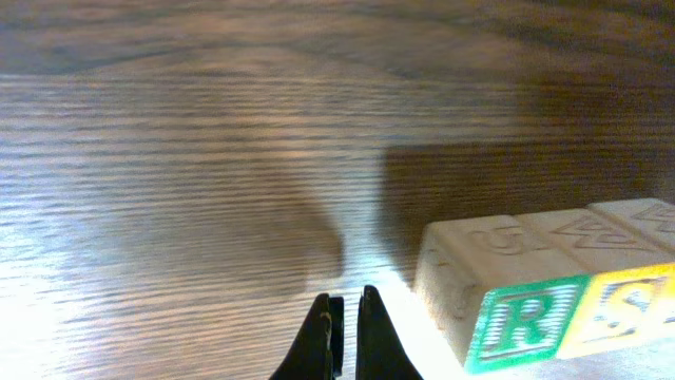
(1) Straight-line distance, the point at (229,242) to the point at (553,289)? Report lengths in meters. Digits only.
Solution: 0.083
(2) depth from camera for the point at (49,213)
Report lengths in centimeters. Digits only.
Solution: 7.8
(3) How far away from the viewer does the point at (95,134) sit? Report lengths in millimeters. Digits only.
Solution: 73
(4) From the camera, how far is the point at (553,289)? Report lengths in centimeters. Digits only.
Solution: 8.3
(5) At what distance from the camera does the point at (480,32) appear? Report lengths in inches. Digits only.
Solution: 3.3
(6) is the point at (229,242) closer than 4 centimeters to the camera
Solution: nope
